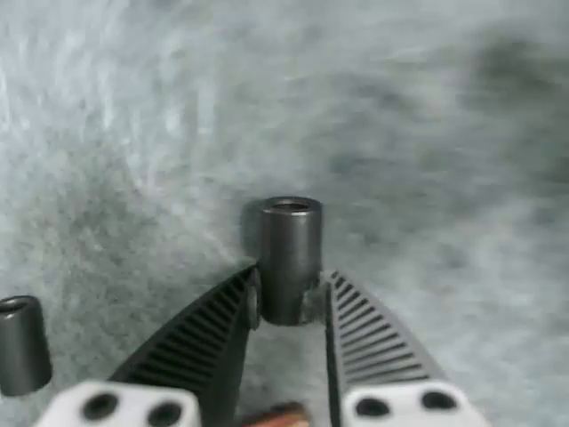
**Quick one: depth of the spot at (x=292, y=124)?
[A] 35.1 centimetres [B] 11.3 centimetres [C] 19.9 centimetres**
B

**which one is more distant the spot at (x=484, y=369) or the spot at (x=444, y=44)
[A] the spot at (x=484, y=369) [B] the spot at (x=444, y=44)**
A

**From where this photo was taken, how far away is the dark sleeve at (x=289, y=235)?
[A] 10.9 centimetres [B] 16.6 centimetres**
A

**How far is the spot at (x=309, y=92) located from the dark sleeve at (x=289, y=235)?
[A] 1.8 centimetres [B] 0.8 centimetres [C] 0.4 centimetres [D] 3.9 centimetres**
D

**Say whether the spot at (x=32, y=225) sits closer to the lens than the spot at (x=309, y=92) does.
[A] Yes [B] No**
B

